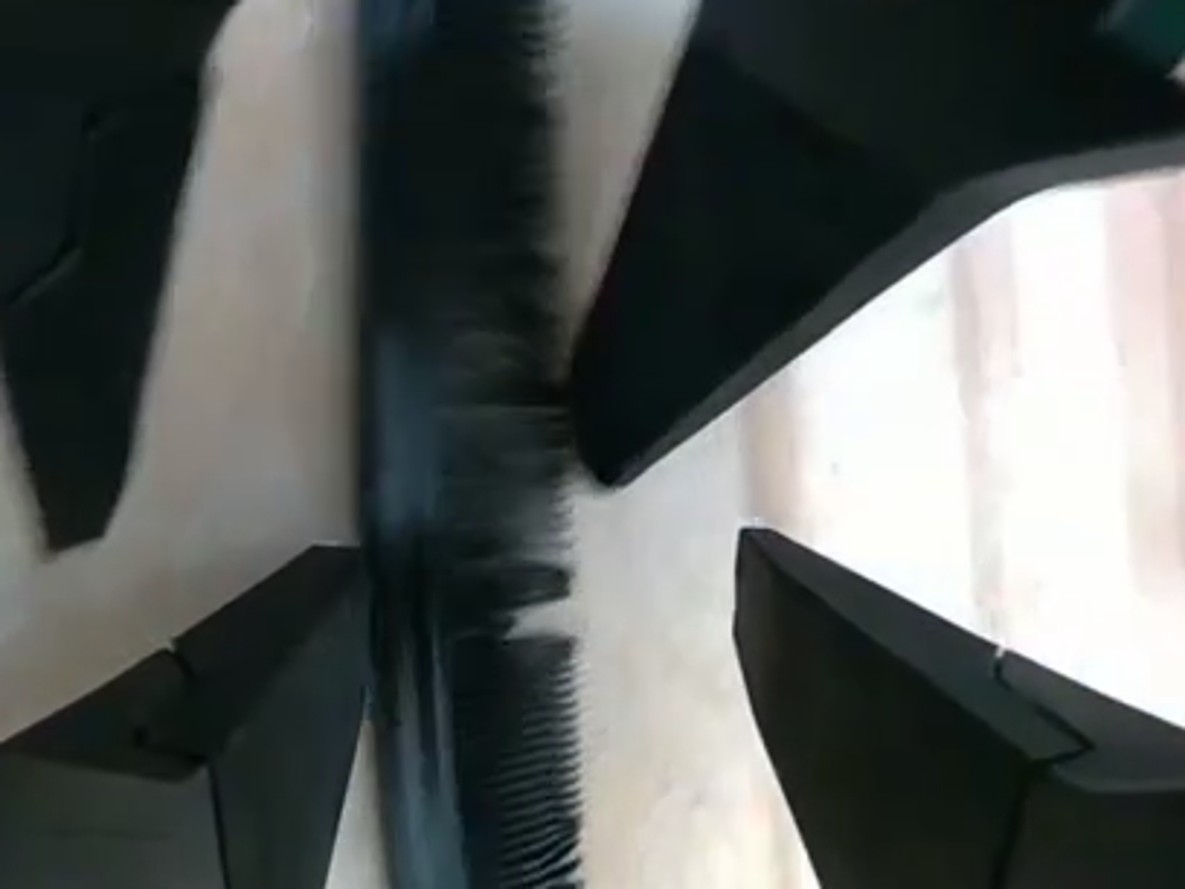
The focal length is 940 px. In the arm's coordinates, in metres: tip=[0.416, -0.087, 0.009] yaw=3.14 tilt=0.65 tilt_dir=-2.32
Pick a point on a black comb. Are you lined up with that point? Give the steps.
Black comb: pixel (454, 448)
Spot straight below the gripper: (521, 560)
Error right in the image ≈ -0.009 m
Error up in the image ≈ 0.013 m
Image right, in the arm's axes = (cos(yaw), sin(yaw)) = (cos(3.14), sin(3.14)) = (-1.000, 0.002)
Image up, in the arm's axes = (-sin(yaw), cos(yaw)) = (-0.002, -1.000)
Move = error right × image right + error up × image up = -0.009 × (-1.000, 0.002) + 0.013 × (-0.002, -1.000) = (0.009, -0.013) m
Target = tip + move = (0.416, -0.087) + (0.009, -0.013) = (0.425, -0.100) m
Distance to move = √(0.009² + (-0.013)²) = 0.016 m
Lined up (within 0.02 m)? 0.016 < 0.02, so yes
